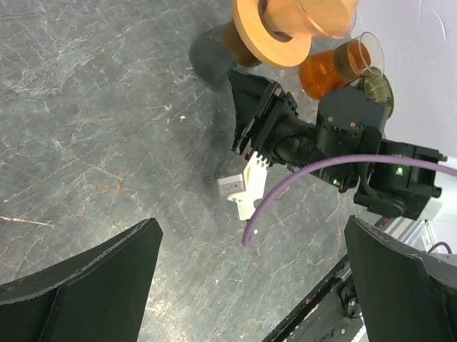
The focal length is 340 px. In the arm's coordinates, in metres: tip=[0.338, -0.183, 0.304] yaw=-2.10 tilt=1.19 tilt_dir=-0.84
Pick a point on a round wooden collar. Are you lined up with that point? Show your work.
Round wooden collar: at (281, 54)
Going straight down, the gripper lands at: (97, 240)
Error right in the picture ≈ 0.159 m
Error up in the picture ≈ 0.223 m
Picture right, in the arm's axes = (cos(yaw), sin(yaw)) = (cos(-2.10), sin(-2.10)) = (-0.505, -0.863)
Picture up, in the arm's axes = (-sin(yaw), cos(yaw)) = (0.863, -0.505)
Move = error right · picture right + error up · picture up = 0.159 · (-0.505, -0.863) + 0.223 · (0.863, -0.505) = (0.112, -0.250) m
New position = tip + move = (0.338, -0.183) + (0.112, -0.250) = (0.450, -0.433) m
Length of the move = √(0.112² + (-0.250)²) = 0.274 m
Lined up (within 0.02 m)? 0.274 ≥ 0.02, so no
